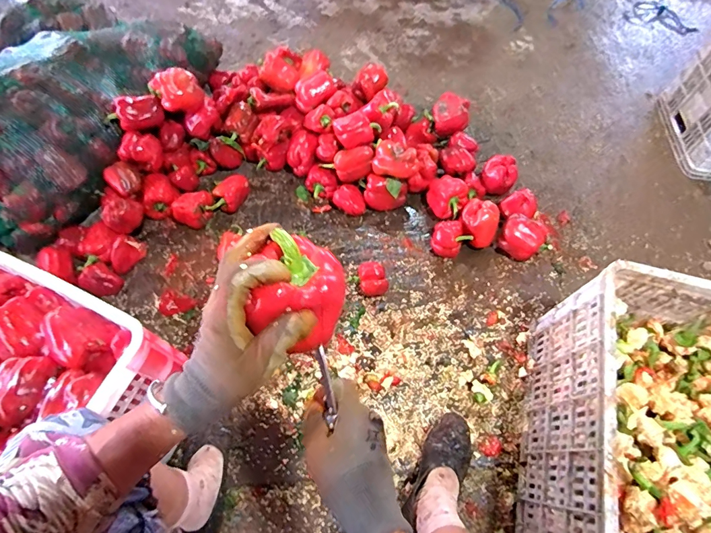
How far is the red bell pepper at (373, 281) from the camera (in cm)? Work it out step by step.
Edges: (373, 261), (373, 297)
Real size ≈ 8.4 cm
Size in the image = 297 - 261 = 36 px
Focal length ≈ 400 px
Distance = focal length × real size / size in the image = 400 × 8.4 / 36 = 93.3 cm
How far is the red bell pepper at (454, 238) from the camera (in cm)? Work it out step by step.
Edges: (430, 239), (473, 239)
Real size ≈ 10.6 cm
Size in the image = 473 - 430 = 43 px
Distance = focal length × real size / size in the image = 400 × 10.6 / 43 = 98.6 cm
